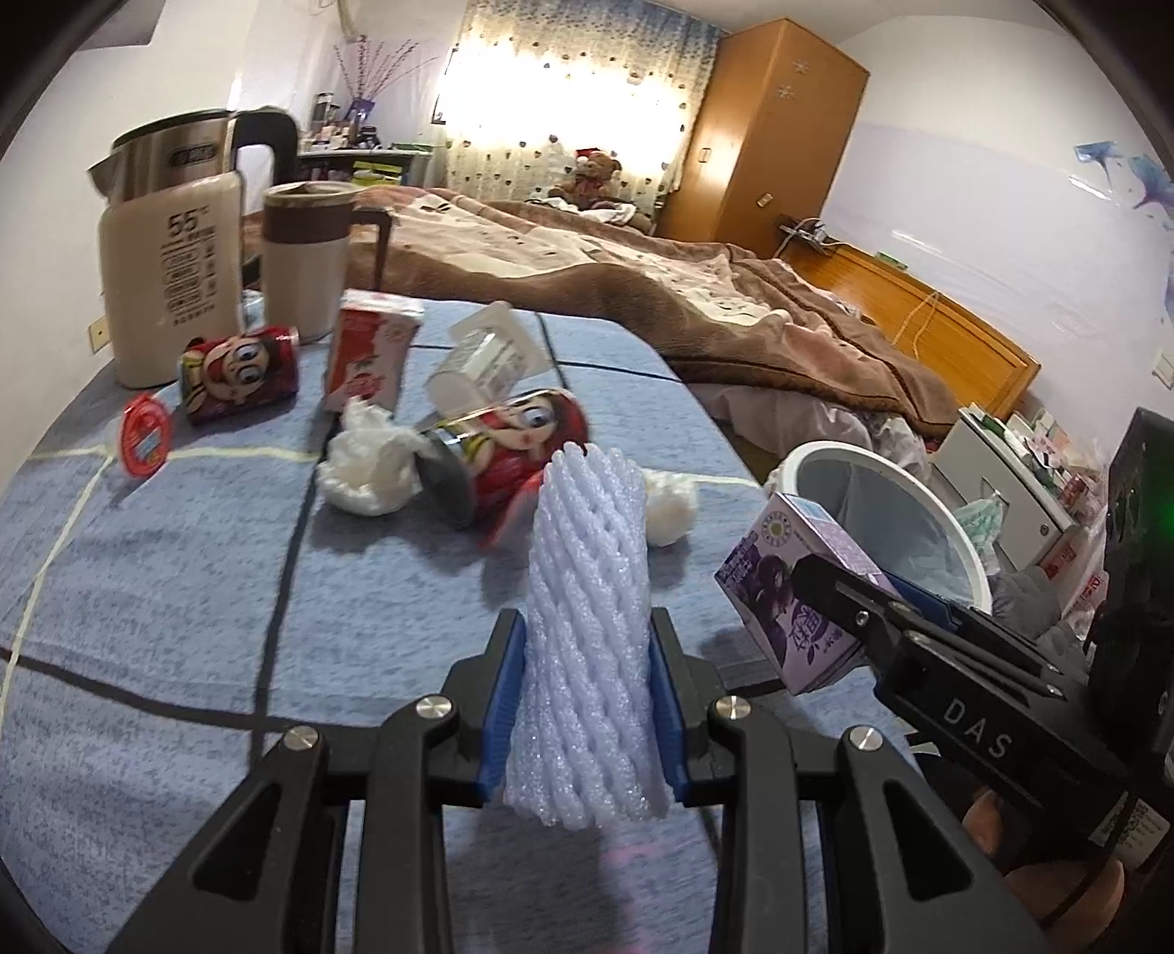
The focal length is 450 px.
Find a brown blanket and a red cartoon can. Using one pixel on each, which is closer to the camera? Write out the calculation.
Brown blanket: at (491, 260), depth ≈ 77.5 cm
Red cartoon can: at (491, 448), depth ≈ 19.8 cm
Comparison: 19.8 < 77.5
Answer: red cartoon can
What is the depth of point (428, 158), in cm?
185.1
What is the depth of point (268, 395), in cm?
23.4
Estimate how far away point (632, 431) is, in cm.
32.5
